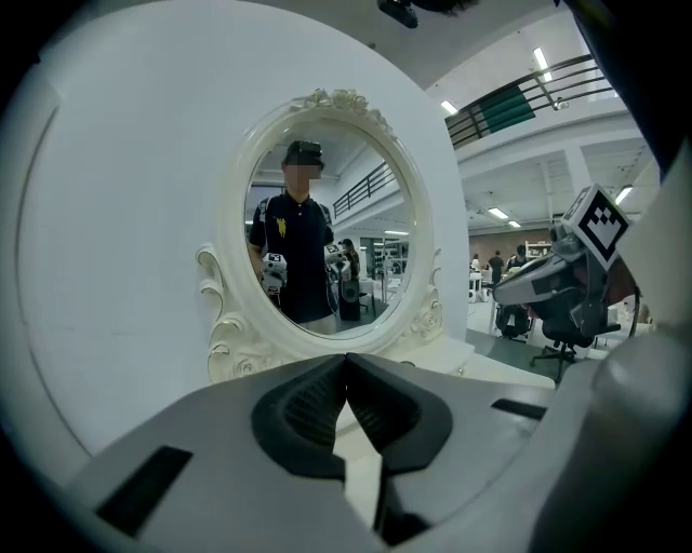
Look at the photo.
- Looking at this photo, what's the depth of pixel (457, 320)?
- 63.5 centimeters
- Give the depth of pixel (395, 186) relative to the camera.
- 45.6 centimeters
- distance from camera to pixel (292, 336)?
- 29.8 centimeters
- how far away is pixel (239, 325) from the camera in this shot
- 26.0 centimeters
